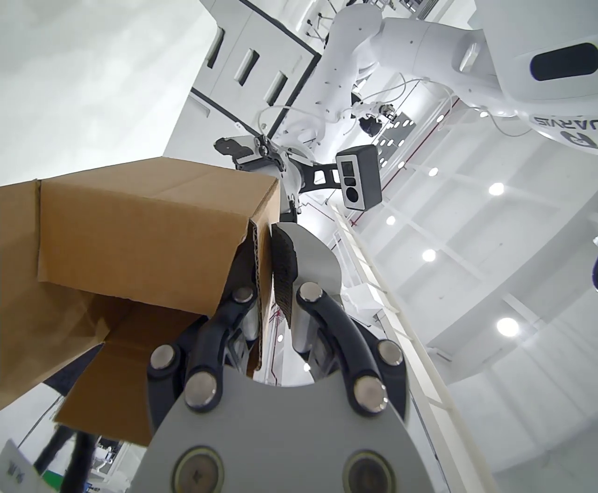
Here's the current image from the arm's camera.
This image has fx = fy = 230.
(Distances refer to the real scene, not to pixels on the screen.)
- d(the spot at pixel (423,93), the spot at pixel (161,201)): 9.0 metres
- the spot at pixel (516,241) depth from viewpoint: 4.0 metres
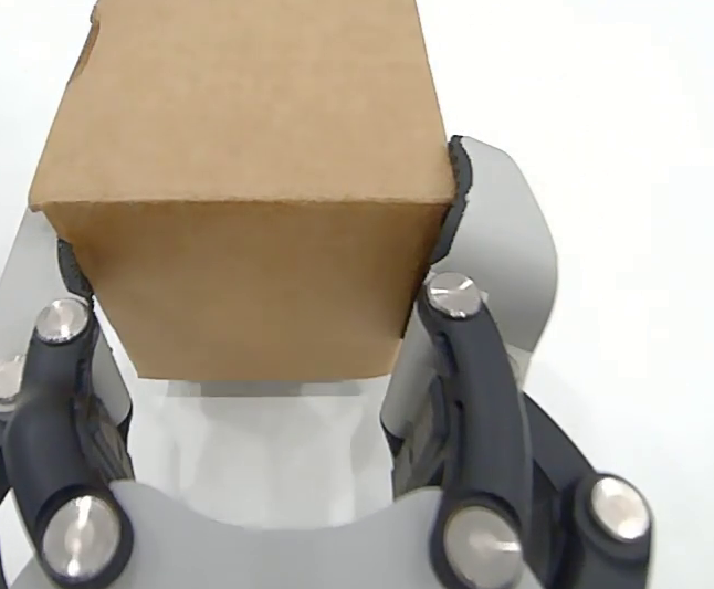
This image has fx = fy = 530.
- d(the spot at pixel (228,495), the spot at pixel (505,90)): 0.2 metres
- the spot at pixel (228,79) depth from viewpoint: 0.1 metres
